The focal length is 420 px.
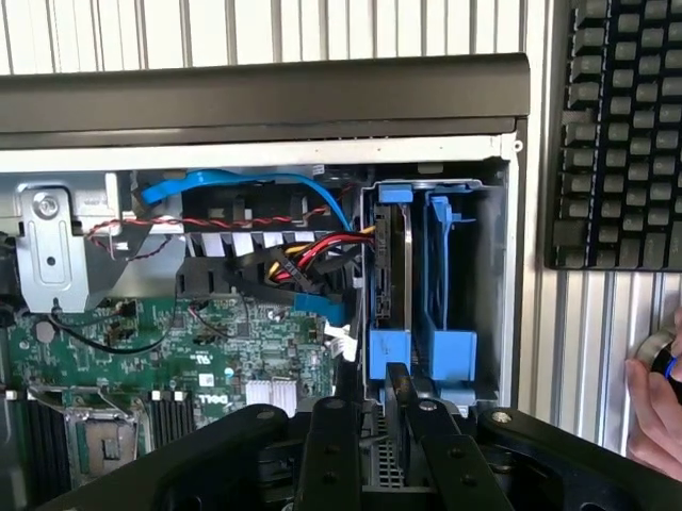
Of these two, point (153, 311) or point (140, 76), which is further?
point (153, 311)

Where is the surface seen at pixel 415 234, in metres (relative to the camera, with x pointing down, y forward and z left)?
(-0.015, 0.250, -0.044)

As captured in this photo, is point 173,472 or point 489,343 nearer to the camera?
point 173,472

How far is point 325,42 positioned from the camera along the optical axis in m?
0.356

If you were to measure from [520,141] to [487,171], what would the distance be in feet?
0.074

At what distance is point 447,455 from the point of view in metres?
0.083

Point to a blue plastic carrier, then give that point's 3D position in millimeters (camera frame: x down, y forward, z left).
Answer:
(389, 345), at (44, 216, -25)

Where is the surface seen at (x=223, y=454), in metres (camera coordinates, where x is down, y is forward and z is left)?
(0.040, 0.087, 0.024)

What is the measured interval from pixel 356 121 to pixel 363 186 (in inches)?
1.56

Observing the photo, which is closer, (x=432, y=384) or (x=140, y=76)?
(x=140, y=76)

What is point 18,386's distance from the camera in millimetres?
385

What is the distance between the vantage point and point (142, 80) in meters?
0.197

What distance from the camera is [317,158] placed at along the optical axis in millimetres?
193

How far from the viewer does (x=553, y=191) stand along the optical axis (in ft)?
1.116

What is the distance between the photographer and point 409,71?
0.613 feet

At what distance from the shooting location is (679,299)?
0.360 metres

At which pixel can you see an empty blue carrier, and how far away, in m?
(444, 318), 0.239 m

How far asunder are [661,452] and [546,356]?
0.114 meters

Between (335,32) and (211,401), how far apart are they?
34.3 centimetres

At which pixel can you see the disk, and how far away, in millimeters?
[389,278], 216 millimeters

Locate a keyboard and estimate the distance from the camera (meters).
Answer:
(622, 128), 0.308 meters
